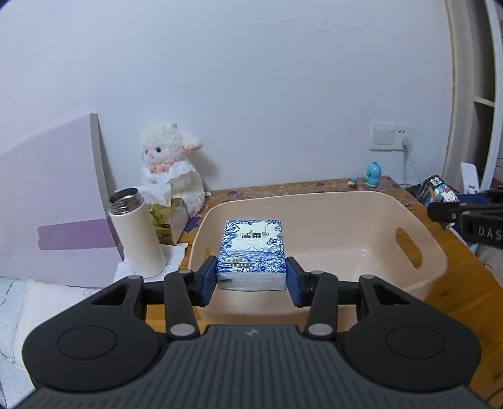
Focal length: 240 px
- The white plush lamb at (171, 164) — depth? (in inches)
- approx. 20.1 inches
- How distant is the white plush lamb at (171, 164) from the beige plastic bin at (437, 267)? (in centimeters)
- approx. 53.1 centimeters
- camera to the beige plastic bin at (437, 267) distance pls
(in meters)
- approx. 0.206 meters
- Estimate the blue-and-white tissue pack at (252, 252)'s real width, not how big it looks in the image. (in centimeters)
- approx. 4.2 centimeters
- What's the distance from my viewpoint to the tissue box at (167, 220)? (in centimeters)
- approx. 44.1 centimeters
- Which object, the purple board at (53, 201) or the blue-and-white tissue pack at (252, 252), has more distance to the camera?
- the purple board
